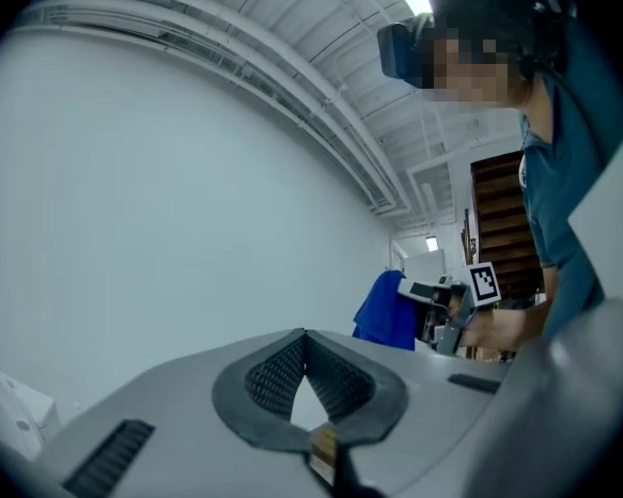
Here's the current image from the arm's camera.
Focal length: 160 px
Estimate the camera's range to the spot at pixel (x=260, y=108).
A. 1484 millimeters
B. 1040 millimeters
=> B
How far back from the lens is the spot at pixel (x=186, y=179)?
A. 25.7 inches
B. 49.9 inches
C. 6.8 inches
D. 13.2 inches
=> A
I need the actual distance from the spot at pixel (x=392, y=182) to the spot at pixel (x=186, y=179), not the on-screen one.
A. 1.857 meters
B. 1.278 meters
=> A
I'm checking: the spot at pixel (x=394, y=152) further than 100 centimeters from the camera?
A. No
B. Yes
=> B
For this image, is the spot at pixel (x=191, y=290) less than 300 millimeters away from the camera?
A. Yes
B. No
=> B
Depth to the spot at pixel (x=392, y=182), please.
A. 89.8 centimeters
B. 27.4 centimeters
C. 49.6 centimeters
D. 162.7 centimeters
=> D
